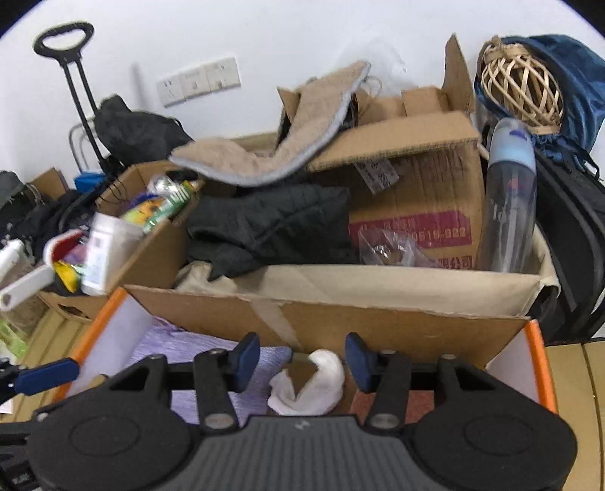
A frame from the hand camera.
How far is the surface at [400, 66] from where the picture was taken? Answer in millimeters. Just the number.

437

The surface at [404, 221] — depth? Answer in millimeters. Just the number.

323

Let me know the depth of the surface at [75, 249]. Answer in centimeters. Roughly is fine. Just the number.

28

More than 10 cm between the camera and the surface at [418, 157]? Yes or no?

Yes.

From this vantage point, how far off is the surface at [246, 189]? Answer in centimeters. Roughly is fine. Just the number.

29

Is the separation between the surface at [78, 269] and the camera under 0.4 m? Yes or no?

Yes.

